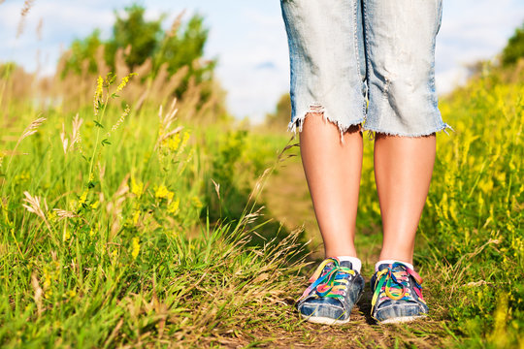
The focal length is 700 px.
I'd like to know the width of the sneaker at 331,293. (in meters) around 0.088 m
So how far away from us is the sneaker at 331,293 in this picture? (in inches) around 47.5 in
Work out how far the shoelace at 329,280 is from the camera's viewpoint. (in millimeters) around 1227 mm
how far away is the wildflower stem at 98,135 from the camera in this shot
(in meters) around 1.158 m
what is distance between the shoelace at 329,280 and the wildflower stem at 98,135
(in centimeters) around 46.5 cm
